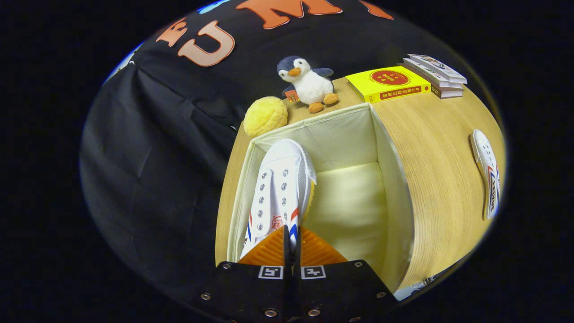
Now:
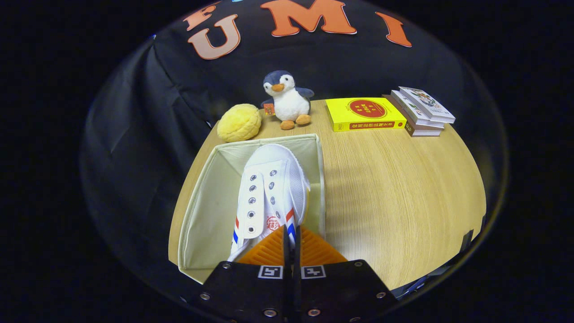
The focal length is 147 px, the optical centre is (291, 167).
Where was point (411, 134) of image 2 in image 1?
[440, 97]
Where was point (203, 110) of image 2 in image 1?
[223, 116]
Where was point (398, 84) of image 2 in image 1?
[406, 52]
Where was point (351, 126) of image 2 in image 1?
[382, 96]
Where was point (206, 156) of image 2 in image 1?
[242, 155]
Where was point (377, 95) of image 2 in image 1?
[392, 64]
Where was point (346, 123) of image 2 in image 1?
[376, 93]
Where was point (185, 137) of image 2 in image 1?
[212, 145]
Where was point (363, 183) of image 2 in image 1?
[414, 152]
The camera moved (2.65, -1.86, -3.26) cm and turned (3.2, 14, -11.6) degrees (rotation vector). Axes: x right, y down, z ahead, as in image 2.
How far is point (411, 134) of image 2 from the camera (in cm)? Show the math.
In image 1: (440, 97)
Lens distortion: too large to triangulate
Depth ≈ 35.7 cm
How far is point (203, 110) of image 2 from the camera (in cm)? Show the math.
In image 1: (223, 116)
Lens distortion: too large to triangulate
Depth ≈ 75.1 cm
